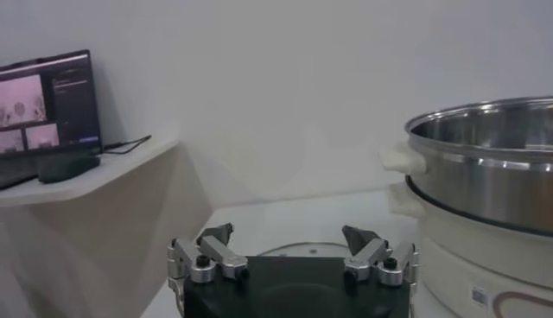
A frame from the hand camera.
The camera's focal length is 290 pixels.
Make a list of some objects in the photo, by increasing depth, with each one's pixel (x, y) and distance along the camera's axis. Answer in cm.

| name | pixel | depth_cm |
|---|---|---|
| stainless steel steamer pot | [491, 162] | 25.3 |
| white electric cooker | [478, 270] | 28.7 |
| black computer mouse | [60, 168] | 49.1 |
| black laptop | [48, 105] | 75.3 |

